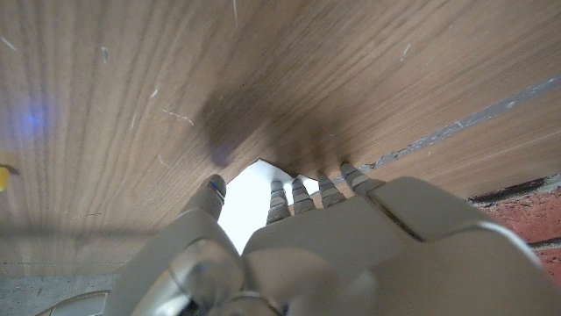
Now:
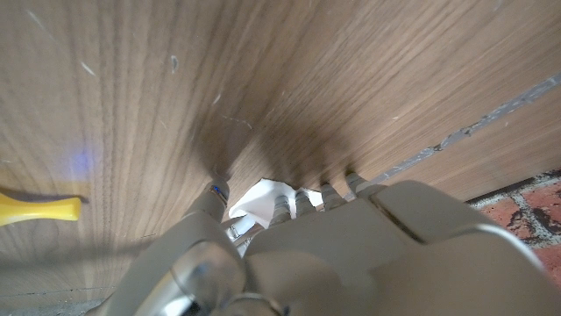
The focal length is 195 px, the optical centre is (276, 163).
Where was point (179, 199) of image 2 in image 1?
[122, 180]
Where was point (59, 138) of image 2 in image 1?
out of view
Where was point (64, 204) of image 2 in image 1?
out of view
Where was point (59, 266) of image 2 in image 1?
out of view
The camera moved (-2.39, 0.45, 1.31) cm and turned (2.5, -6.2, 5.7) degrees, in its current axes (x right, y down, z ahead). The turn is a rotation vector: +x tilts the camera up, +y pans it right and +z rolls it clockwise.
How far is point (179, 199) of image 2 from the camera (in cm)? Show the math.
In image 1: (122, 180)
Lens distortion: small
Without the rotation = (122, 180) rotated by (-2.5, 6.2, -5.7) degrees = (155, 200)
Shift in x = 155 - 179 = -24 px
Pixels from centre = 155 - 276 = -121 px
Depth = (focal length * move right - pixels from centre * move ahead) / shift = (195 * (-2.39) - (-121) * 1.31) / (-24) = (-466.05 - (-158.51)) / (-24) = -307.54 / (-24) = 12.8 cm
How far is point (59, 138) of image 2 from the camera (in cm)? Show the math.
In image 1: out of view, so can't triangulate
Depth ~ 8.1 cm
